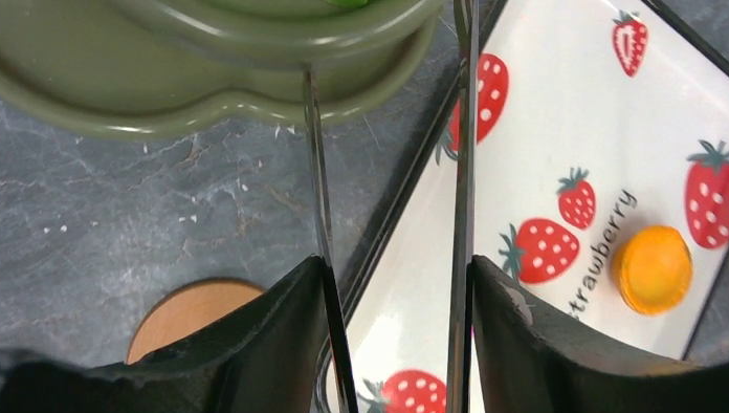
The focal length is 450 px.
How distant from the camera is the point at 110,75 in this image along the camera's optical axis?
23.6 cm

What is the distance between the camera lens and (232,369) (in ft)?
0.223

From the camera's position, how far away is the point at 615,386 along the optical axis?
0.147 ft

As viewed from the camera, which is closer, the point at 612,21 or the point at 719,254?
the point at 612,21

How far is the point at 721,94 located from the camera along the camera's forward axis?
13.04 inches

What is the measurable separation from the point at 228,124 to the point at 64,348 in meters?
0.142

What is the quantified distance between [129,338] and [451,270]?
18.7cm

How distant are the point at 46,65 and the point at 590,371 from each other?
266 mm

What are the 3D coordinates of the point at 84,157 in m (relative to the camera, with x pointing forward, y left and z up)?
(0.240, 0.141, 0.025)

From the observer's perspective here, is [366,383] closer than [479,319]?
No

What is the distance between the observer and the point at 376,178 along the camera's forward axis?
276 mm

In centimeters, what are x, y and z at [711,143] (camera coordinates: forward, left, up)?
(33.6, -27.6, 5.1)

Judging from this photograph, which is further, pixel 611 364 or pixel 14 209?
pixel 14 209

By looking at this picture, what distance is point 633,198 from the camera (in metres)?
0.321

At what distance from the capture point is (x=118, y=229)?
0.245m

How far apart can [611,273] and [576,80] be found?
14.2 cm

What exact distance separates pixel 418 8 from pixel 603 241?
256 millimetres

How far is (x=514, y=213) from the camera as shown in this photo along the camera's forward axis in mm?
298

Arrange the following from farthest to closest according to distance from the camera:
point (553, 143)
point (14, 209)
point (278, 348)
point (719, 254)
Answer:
point (719, 254) → point (553, 143) → point (14, 209) → point (278, 348)

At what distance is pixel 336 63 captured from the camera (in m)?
0.136

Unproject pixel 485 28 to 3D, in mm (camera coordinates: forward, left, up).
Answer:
(281, -77, 112)

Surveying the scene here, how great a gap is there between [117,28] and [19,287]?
0.451ft

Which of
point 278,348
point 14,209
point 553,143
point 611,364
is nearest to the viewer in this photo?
point 611,364
